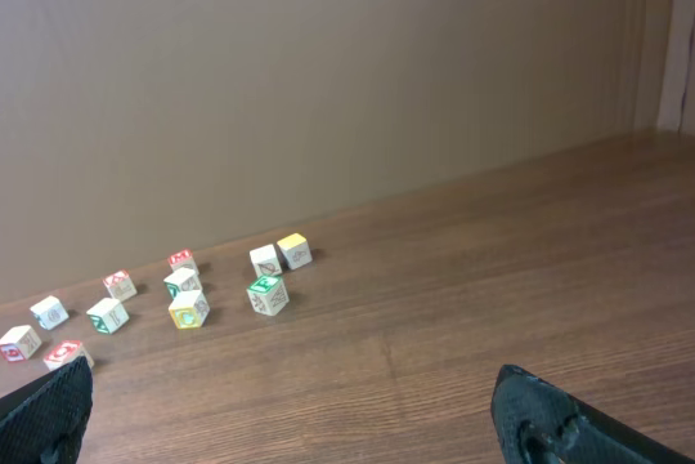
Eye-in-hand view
Question: Based on this wrist cam shot, is the bird-picture cube @ [265, 291] left of where the TCP is now?
Answer: yes

Question: Quick check: fingertips to the bird-picture cube @ [265, 291], along the approach axis, how far? Give it in centimeters.
Answer: 29.8 cm

